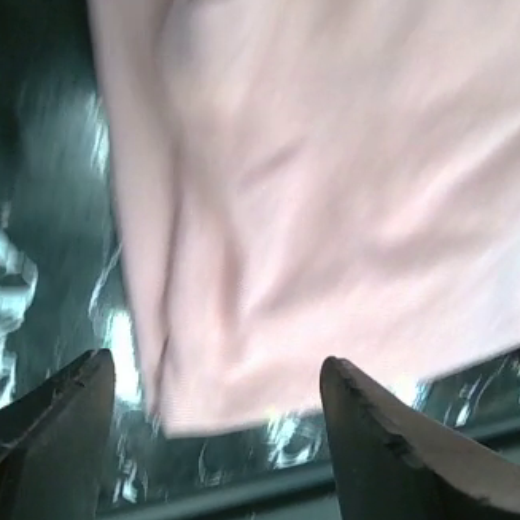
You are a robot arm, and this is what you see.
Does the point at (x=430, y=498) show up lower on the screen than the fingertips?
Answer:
Yes.
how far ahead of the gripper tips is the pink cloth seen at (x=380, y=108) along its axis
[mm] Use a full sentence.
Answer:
The forward distance from the fingertips along the approach axis to the pink cloth seen at (x=380, y=108) is 73mm.
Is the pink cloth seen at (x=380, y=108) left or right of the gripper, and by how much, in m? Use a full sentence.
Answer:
Measured sideways from the fingers, the position of the pink cloth seen at (x=380, y=108) is 0.046m to the right.
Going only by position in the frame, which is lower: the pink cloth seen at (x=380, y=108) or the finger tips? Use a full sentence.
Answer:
The finger tips are lower in the frame.
